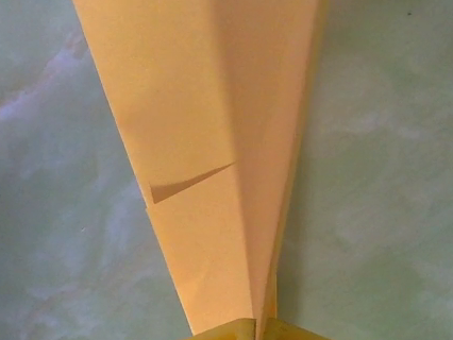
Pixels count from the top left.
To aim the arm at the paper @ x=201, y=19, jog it 1.6cm to the left and 5.6cm up.
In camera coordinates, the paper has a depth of 11.7cm.
